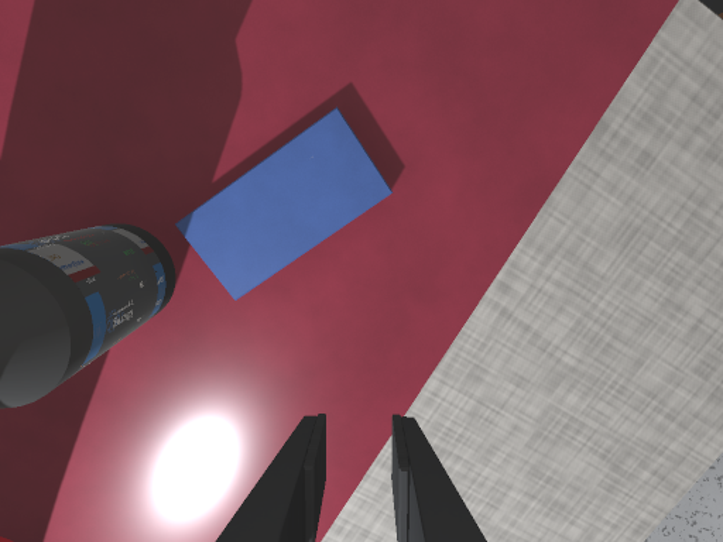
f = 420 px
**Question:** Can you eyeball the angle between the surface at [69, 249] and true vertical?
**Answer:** 0°

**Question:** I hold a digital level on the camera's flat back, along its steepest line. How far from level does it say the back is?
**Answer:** 13°

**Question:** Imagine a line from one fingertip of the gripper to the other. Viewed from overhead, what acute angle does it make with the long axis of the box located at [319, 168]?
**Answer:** 34°

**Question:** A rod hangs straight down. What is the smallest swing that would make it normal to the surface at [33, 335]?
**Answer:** 58°

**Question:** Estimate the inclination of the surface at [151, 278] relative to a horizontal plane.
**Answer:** 90°

